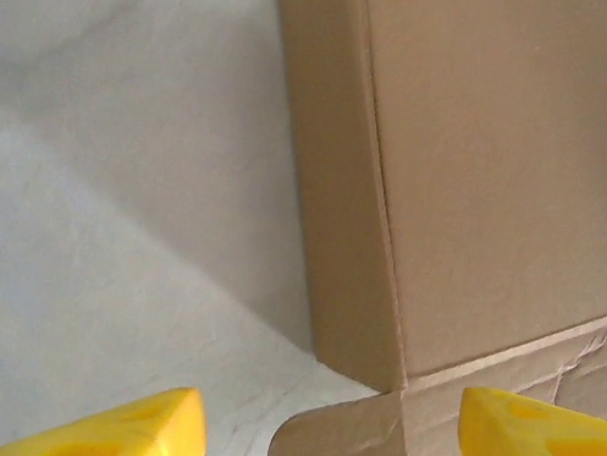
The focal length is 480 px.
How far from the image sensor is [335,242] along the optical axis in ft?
0.552

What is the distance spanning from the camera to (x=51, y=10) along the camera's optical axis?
0.505 ft

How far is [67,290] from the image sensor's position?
152 millimetres

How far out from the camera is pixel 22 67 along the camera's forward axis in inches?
5.89

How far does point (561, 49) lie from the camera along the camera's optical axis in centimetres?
19.2

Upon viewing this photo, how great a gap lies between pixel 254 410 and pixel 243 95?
0.117 m

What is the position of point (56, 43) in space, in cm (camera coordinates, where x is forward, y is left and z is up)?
(15.4, 7.7, 5.8)

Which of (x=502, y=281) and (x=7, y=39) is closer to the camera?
(x=7, y=39)

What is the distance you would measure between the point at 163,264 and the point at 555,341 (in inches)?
5.90

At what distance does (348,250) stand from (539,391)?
9.4 centimetres

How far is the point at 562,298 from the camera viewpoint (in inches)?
7.23

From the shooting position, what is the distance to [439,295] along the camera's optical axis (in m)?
0.154

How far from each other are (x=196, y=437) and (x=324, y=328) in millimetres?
96

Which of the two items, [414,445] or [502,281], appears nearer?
[414,445]

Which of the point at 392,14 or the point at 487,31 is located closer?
the point at 392,14

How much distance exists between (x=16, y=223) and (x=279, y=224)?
0.086m

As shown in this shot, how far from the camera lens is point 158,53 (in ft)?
0.552

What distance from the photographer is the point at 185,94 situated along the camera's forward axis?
17.2 centimetres

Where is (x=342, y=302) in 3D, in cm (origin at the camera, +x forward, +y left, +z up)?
(16.7, -1.4, -2.6)

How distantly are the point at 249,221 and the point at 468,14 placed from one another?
10.9 centimetres

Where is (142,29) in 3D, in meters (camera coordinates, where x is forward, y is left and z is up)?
(0.166, 0.055, 0.068)
